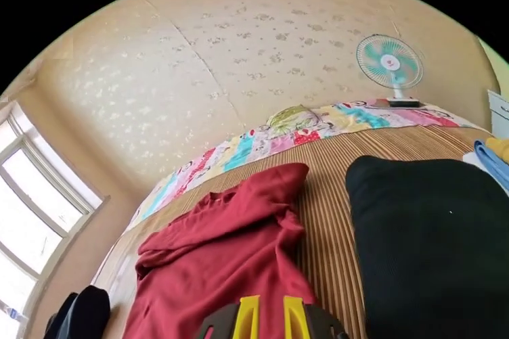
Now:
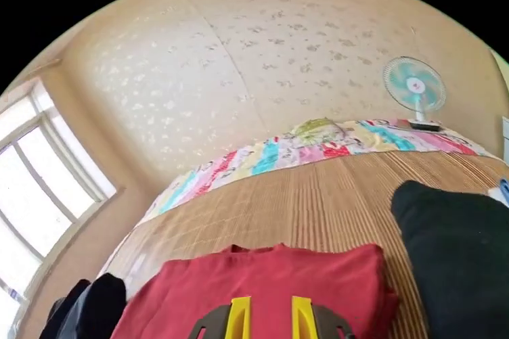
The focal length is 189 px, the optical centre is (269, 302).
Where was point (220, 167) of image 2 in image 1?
[198, 167]
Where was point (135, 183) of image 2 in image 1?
[119, 191]
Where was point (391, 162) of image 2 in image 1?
[361, 141]
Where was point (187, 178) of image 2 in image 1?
[168, 181]
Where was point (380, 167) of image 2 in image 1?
[348, 148]
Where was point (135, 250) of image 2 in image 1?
[120, 258]
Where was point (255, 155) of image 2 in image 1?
[230, 151]
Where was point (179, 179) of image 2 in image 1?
[161, 183]
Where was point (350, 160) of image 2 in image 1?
[319, 145]
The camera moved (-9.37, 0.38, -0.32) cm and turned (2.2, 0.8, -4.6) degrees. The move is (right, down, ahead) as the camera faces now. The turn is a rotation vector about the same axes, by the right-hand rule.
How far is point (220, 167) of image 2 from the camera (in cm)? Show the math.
In image 1: (198, 167)
Lens distortion: too large to triangulate
Depth ≈ 109.7 cm
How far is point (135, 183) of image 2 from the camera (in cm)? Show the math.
In image 1: (119, 191)
Lens distortion: too large to triangulate
Depth ≈ 146.3 cm
